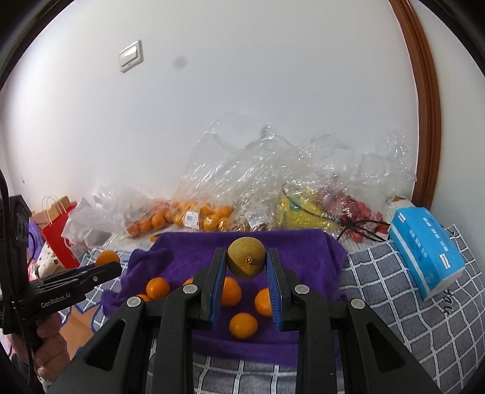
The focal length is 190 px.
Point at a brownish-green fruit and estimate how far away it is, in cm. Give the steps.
Pixel: (246, 253)
Endpoints: (245, 278), (246, 236)
Size in the image = sqrt((246 - 245)^2 + (278 - 236)^2) = 42 px
Real size ≈ 2.7 cm
Distance from the camera = focal length * real size / size in the image = 190 * 2.7 / 42 = 12.2 cm
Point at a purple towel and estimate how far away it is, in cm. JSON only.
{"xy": [312, 253], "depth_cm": 28.6}
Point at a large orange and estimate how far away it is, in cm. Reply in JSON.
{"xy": [243, 325], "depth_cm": 18.9}
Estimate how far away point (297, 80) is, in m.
0.338
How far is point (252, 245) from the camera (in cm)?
11.5
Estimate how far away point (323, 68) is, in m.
0.310
